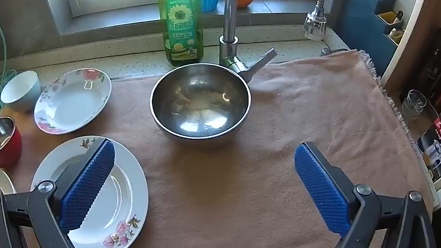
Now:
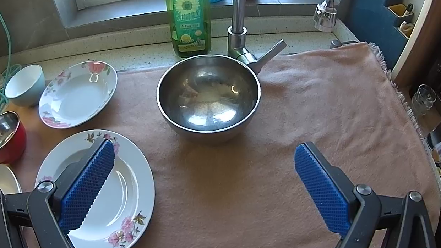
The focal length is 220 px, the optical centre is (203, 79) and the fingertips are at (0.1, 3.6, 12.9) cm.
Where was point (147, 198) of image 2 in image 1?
[141, 202]
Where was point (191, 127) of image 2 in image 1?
[183, 134]
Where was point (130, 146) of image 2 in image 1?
[124, 151]
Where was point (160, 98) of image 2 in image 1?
[153, 105]
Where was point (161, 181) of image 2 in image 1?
[155, 185]
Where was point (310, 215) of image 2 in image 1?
[301, 218]
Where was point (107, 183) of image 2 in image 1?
[105, 185]
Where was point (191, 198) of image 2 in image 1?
[184, 202]
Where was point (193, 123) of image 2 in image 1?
[185, 130]
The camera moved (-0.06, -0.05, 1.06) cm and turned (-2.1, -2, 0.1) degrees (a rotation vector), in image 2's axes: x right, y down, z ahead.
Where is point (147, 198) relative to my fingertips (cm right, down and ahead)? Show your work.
Same point in image 1: (141, 202)
Lens distortion: too large to triangulate
Depth: about 24.0 cm
Right of the camera: about -7.0 cm
Down from the camera: about 15.0 cm
Offset = (right, down, depth) - fingertips = (-7.0, 15.0, 24.0) - (0.1, 3.6, 12.9) = (-7.1, 11.4, 11.1) cm
Between the fingers? no
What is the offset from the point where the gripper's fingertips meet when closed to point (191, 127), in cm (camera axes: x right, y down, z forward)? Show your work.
Same point in image 1: (183, 134)
Lens distortion: small
Corrected for the turn = (183, 134) rotated by (2.1, 2, -0.1) degrees = (191, 125)
Disparity in y = 125 - 127 = -2 px, too small to triangulate
Depth: about 30.1 cm
Right of the camera = (x - centre x) * depth / focal length = (191 - 203) * 30.1 / 220 = -1.6 cm
Down from the camera = (y - centre y) * depth / focal length = (127 - 79) * 30.1 / 220 = 6.6 cm
Offset = (right, down, depth) - fingertips = (-1.6, 6.6, 30.1) - (0.1, 3.6, 12.9) = (-1.7, 3.0, 17.2) cm
Between the fingers? no
